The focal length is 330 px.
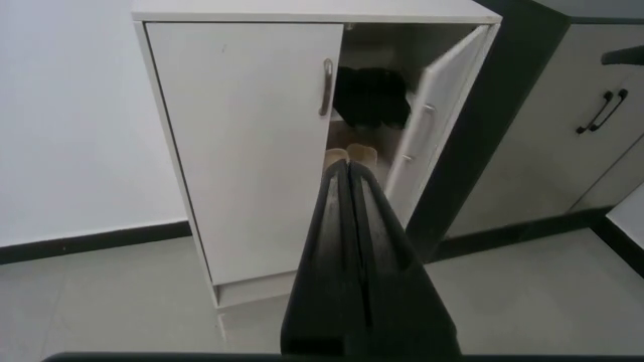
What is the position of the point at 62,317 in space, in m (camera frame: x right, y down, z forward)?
(-0.628, 0.326, 0.799)

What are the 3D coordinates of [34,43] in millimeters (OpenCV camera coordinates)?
(-493, -243, 568)

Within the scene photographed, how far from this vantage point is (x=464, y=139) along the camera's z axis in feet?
2.514

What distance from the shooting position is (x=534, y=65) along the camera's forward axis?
1.891 ft

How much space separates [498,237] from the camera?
1.021 metres

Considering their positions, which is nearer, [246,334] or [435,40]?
[435,40]

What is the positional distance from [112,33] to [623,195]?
1.509 metres

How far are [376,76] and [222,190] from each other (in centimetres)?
38.1

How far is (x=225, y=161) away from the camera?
50.1 centimetres

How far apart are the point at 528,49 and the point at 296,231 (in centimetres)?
55.2

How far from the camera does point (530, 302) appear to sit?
0.974 m

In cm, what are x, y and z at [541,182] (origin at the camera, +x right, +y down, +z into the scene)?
(58.1, -0.5, 85.5)

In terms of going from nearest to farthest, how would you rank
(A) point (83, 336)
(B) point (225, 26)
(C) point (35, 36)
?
(B) point (225, 26) → (C) point (35, 36) → (A) point (83, 336)

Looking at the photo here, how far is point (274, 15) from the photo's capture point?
37.2cm

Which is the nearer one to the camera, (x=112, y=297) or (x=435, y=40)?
(x=435, y=40)

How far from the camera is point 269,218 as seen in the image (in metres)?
0.630

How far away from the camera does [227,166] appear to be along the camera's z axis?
508 mm

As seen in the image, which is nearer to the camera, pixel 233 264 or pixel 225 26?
pixel 225 26

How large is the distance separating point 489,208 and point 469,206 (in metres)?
0.088

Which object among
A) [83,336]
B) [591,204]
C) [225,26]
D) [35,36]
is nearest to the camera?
[225,26]

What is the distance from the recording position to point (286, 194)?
1.957 feet

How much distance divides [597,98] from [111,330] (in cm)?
120.8

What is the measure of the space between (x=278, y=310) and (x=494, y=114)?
0.695 meters
